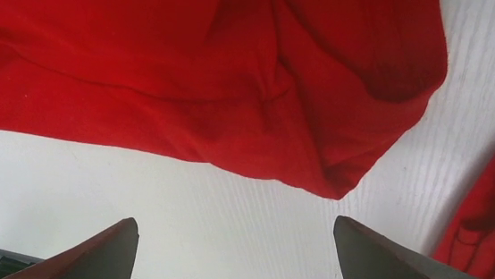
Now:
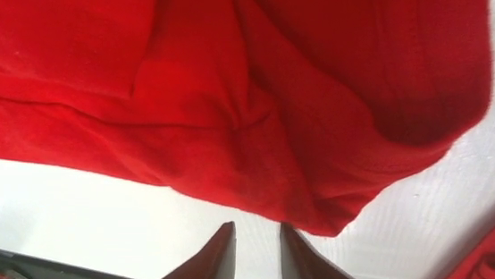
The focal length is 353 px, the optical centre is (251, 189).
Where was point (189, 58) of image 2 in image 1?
[234, 40]
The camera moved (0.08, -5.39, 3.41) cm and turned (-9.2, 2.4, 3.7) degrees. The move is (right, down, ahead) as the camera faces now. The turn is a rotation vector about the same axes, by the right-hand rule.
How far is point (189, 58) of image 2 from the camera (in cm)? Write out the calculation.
In image 1: (234, 40)
Lens distortion: small
With the camera's turn undone = (234, 40) rotated by (9.2, -2.4, -3.7) degrees = (205, -31)
Shift in y = -31 - 58 = -89 px
Pixels from centre = -31 - 189 = -220 px
Depth = (focal length * move down - pixels from centre * move ahead) / shift = (353 * (-5.39) - (-220) * 3.41) / (-89) = (-1902.67 - (-750.2)) / (-89) = -1152.47 / (-89) = 12.9 cm
